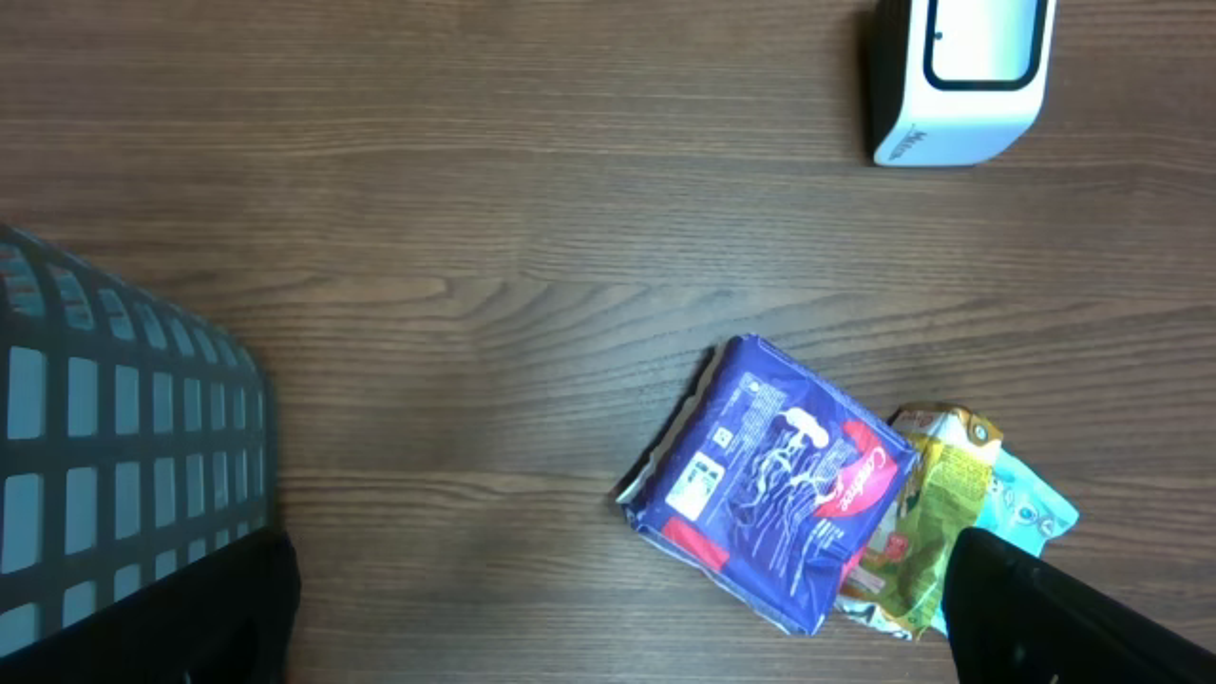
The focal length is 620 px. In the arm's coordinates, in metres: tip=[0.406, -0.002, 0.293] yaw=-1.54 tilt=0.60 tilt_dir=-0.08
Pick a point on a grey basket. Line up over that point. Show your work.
Grey basket: at (137, 455)
Spot straight below the gripper: (574, 462)
Offset right in the image ≈ -0.165 m
Offset up in the image ≈ 0.010 m
Image right, in the arm's axes = (cos(yaw), sin(yaw)) = (cos(-1.54), sin(-1.54)) = (0.031, -1.000)
Image up, in the arm's axes = (-sin(yaw), cos(yaw)) = (1.000, 0.031)
Move = offset right × image right + offset up × image up = -0.165 × (0.031, -1.000) + 0.010 × (1.000, 0.031) = (0.005, 0.165) m
New position = tip + move = (0.406, -0.002) + (0.005, 0.165) = (0.411, 0.163) m
Distance to move = √(0.005² + 0.165²) = 0.165 m
Already lined up (within 0.02 m)? 0.165 ≥ 0.02, so no
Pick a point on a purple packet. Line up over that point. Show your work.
Purple packet: at (762, 491)
Spot straight below the gripper: (574, 462)
Offset right in the image ≈ 0.103 m
Offset up in the image ≈ -0.012 m
Image right, in the arm's axes = (cos(yaw), sin(yaw)) = (cos(-1.54), sin(-1.54)) = (0.031, -1.000)
Image up, in the arm's axes = (-sin(yaw), cos(yaw)) = (1.000, 0.031)
Move = offset right × image right + offset up × image up = 0.103 × (0.031, -1.000) + (-0.012) × (1.000, 0.031) = (-0.009, -0.103) m
New position = tip + move = (0.406, -0.002) + (-0.009, -0.103) = (0.397, -0.105) m
Distance to move = √((-0.009)² + (-0.103)²) = 0.103 m
Already lined up (within 0.02 m)? 0.103 ≥ 0.02, so no
